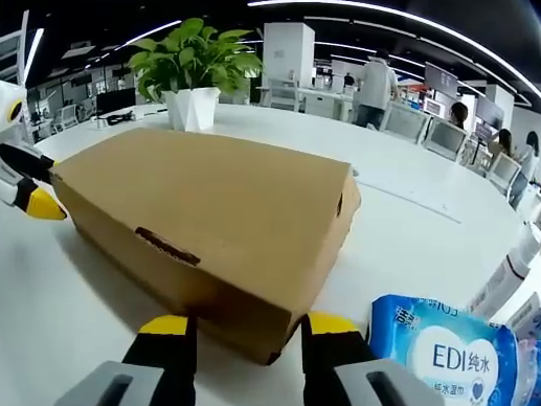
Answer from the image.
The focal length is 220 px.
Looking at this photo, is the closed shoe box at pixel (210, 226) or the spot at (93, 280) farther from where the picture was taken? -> the spot at (93, 280)
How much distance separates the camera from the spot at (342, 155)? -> 49.0 cm
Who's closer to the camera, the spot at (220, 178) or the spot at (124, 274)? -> the spot at (220, 178)
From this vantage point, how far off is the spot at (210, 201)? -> 11.4 cm
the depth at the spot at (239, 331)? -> 9.2 cm
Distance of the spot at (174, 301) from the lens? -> 11.0 cm
